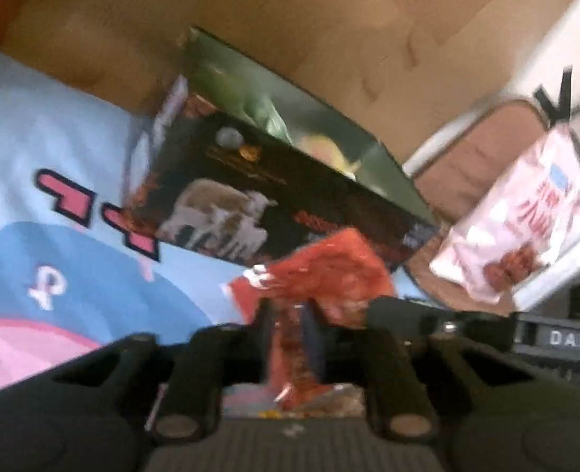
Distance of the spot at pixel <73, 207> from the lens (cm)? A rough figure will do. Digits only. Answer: 18
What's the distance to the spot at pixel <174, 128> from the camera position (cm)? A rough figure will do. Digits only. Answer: 17
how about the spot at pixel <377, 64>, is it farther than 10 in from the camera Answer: Yes.
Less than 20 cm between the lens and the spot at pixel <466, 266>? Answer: No.
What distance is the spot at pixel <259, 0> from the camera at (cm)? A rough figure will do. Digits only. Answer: 26
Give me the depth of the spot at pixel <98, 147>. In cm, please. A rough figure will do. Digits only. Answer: 22
